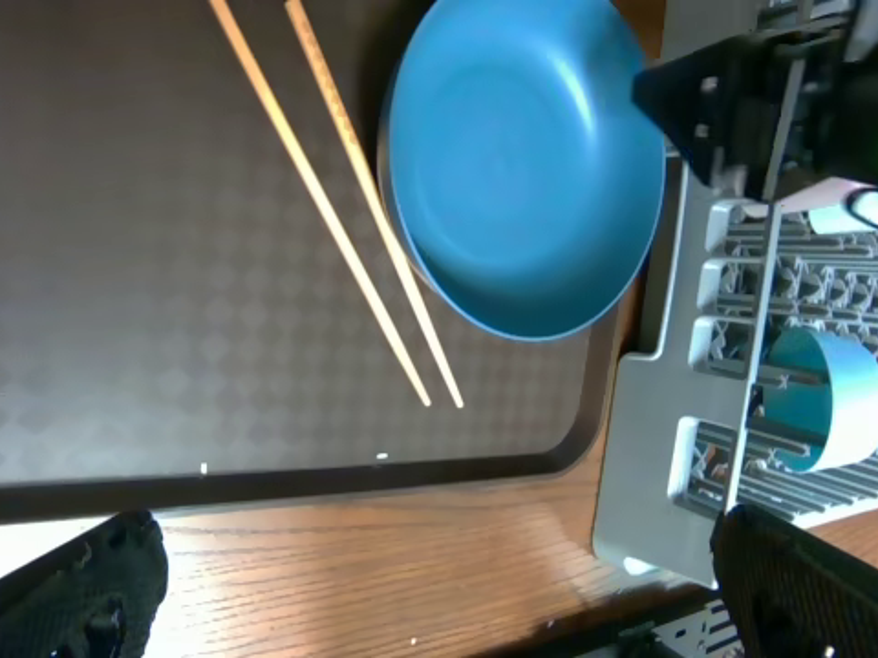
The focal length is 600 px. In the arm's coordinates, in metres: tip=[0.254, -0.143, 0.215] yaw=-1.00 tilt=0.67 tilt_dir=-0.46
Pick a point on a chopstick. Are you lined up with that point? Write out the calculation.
Chopstick: at (350, 254)
Spot straight below the gripper: (164, 346)
Error right in the picture ≈ 0.096 m
Error up in the picture ≈ 0.043 m
Picture right, in the arm's axes = (cos(yaw), sin(yaw)) = (cos(-1.00), sin(-1.00)) = (0.540, -0.841)
Picture up, in the arm's axes = (-sin(yaw), cos(yaw)) = (0.841, 0.540)
Move = error right · picture right + error up · picture up = 0.096 · (0.540, -0.841) + 0.043 · (0.841, 0.540) = (0.088, -0.058) m
Target = tip + move = (0.254, -0.143) + (0.088, -0.058) = (0.342, -0.201) m
Distance to move = √(0.088² + (-0.058)²) = 0.105 m
Lined up (within 0.02 m)? 0.105 ≥ 0.02, so no
